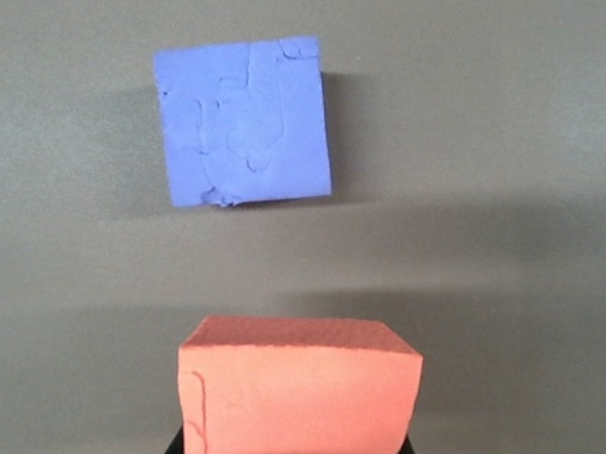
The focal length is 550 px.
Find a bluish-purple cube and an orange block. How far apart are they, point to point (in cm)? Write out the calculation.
Bluish-purple cube: pixel (241, 103), depth ≈ 20.3 cm
Orange block: pixel (298, 405), depth ≈ 13.2 cm
Difference across the image ≈ 9.7 cm
Depth difference = 20.3 − 13.2 = 7.1 cm
Distance = √(difference across the image² + depth difference²) = √(9.7² + 7.1²) = 12.0 cm
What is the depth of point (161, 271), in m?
0.272
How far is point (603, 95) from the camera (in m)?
0.264
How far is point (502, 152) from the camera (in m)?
0.267
